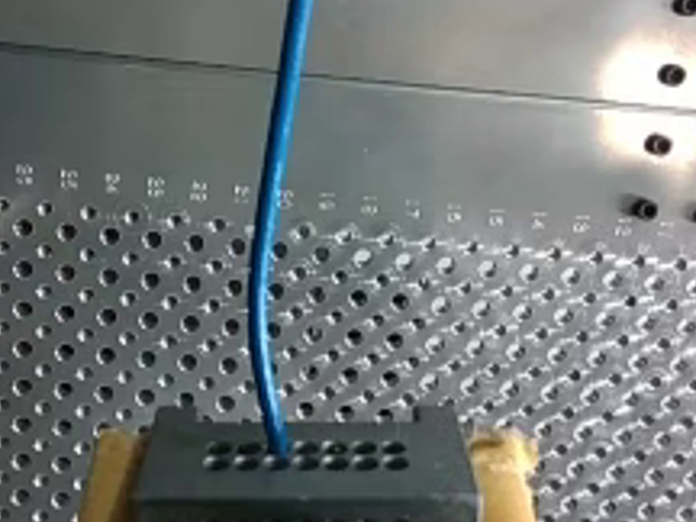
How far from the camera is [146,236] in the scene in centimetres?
45.6

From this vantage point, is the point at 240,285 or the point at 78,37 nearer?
the point at 78,37

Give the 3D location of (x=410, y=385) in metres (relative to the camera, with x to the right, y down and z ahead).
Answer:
(0.031, 0.061, 0.479)

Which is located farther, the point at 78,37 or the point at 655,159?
the point at 655,159

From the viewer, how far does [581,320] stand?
47.6 cm

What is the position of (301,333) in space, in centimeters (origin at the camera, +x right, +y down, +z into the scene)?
(-2.3, 3.5, 46.9)

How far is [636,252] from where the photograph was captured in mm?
469

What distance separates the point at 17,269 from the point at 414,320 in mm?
191

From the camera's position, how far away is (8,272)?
45.1 cm

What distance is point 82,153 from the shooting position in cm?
44.1

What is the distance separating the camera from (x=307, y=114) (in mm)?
444

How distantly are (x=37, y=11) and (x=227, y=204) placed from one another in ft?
0.384

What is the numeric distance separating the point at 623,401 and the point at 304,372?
0.524ft

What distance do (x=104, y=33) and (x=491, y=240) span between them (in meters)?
0.199

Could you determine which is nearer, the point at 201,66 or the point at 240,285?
the point at 201,66

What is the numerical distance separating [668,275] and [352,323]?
0.499 ft

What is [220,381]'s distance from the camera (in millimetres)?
472

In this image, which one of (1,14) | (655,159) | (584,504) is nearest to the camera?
(1,14)

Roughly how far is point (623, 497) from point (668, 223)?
144mm

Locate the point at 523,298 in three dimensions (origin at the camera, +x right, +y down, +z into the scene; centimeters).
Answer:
(8.4, 1.8, 47.1)

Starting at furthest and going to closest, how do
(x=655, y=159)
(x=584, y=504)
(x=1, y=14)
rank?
(x=584, y=504) > (x=655, y=159) > (x=1, y=14)

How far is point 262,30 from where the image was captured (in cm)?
43.3

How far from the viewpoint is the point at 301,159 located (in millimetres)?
448
